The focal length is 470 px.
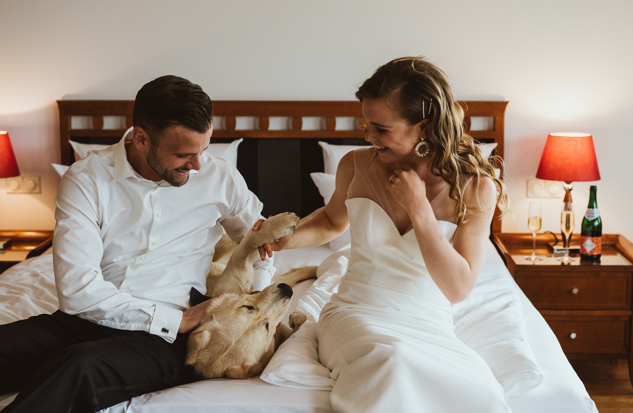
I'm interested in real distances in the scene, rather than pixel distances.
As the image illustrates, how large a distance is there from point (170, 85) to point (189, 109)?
0.09m

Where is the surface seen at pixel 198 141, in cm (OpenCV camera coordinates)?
(-35, -20, 139)

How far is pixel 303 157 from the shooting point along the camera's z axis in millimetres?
3049

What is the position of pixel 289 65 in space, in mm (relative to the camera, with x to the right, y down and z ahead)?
(-174, -907, 3002)

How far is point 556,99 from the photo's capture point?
2.98 metres

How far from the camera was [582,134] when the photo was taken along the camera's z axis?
2.92 metres

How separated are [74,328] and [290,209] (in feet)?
5.79

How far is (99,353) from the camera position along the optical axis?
1.17 meters

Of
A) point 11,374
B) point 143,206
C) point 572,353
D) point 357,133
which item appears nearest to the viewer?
point 11,374

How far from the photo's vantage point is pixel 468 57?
2.96 meters

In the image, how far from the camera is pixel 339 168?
1.67 m

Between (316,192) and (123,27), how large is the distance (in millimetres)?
1614

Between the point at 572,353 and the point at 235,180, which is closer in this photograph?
the point at 235,180

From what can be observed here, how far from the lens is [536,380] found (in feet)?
4.08

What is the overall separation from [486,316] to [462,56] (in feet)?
6.24

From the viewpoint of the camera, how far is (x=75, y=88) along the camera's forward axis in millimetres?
3039

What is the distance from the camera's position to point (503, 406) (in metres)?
1.10

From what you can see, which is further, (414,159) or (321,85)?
(321,85)

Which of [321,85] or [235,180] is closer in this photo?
[235,180]

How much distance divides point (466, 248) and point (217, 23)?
2300 mm

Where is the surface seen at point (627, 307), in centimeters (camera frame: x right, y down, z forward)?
(168, 55, 252)

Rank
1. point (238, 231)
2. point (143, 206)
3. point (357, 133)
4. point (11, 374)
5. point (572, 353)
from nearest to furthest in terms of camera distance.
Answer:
point (11, 374) → point (143, 206) → point (238, 231) → point (572, 353) → point (357, 133)

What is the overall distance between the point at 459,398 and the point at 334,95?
2.28 meters
